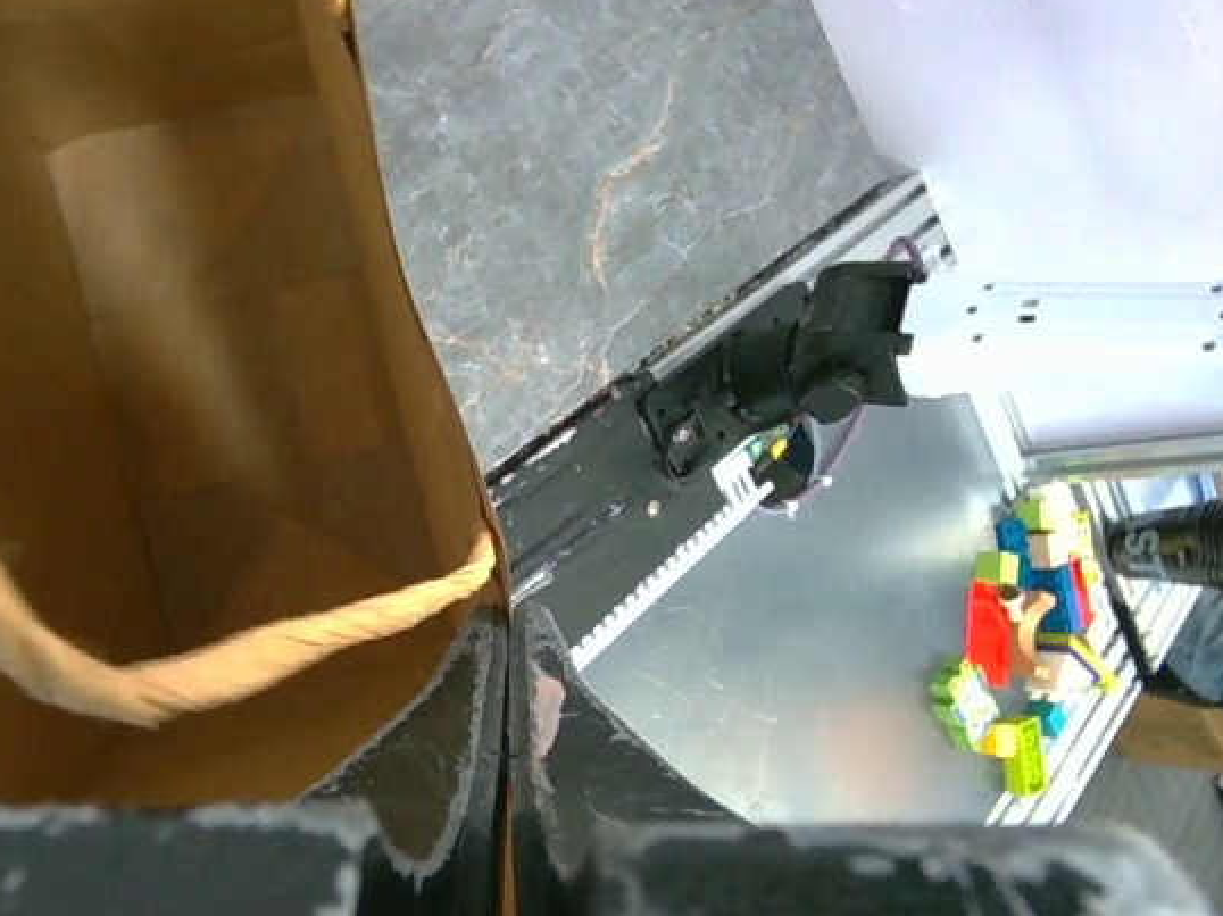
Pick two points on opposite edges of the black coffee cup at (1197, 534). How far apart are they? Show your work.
Actual size ≈ 7.4 cm
Edge pixels: (1197, 505), (1197, 585)
Size in pixels = 585 - 505 = 80 px
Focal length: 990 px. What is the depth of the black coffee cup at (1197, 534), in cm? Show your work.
Distance = focal length · actual size / size in pixels = 990 · 7.4 / 80 = 91.6 cm
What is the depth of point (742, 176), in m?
0.73
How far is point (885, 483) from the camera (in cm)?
80.3
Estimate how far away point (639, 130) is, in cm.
67.8
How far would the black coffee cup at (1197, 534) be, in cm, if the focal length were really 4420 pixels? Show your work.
Distance = focal length · actual size / size in pixels = 4420 · 7.4 / 80 = 408.9 cm
